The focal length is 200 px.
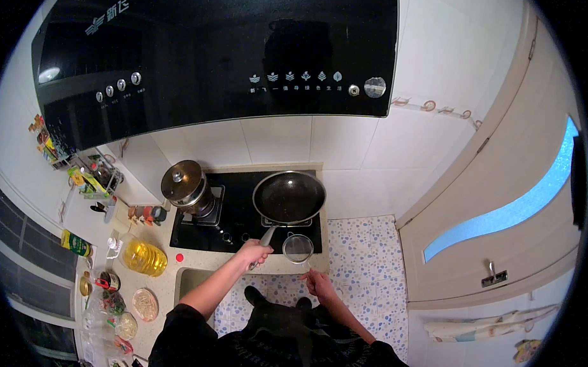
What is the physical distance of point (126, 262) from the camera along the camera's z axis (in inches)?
24.23

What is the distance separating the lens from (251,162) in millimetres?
1014

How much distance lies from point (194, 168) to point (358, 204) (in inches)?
53.25

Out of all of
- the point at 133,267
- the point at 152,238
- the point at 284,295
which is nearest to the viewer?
the point at 133,267

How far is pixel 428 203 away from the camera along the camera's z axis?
1.195 metres

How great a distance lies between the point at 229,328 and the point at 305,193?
1288 mm

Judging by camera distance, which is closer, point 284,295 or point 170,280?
point 170,280

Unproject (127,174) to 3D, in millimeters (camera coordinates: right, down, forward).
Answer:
(-780, -36, 677)

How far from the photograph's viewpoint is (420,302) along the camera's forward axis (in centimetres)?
117.7

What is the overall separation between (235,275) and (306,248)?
0.239 meters

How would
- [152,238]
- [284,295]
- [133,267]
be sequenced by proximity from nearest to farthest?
1. [133,267]
2. [152,238]
3. [284,295]

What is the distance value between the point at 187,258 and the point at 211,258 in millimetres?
131

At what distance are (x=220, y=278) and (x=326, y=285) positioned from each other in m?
0.308

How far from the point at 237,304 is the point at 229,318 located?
145 millimetres

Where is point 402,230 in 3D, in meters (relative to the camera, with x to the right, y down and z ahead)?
(1.005, 0.438, 1.578)

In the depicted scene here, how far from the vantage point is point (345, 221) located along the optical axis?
1.768 m

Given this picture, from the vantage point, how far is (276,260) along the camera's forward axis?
0.818 meters

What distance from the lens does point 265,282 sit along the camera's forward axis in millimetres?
1444

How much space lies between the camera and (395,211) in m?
1.717

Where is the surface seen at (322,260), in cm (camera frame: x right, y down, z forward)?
(13.0, 34.1, 82.4)

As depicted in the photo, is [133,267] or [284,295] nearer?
[133,267]

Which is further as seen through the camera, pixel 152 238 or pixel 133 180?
pixel 152 238

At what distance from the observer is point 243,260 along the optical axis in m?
0.494
